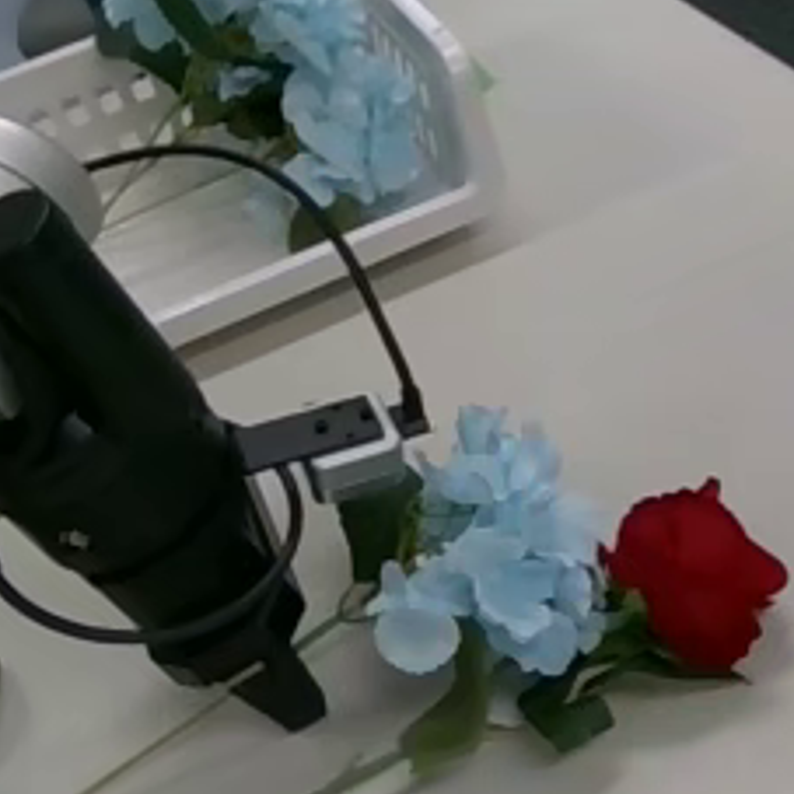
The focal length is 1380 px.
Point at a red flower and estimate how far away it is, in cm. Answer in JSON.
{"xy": [701, 582], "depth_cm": 58.0}
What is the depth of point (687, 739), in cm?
58.2
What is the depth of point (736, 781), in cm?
56.1
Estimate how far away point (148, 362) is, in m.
0.489
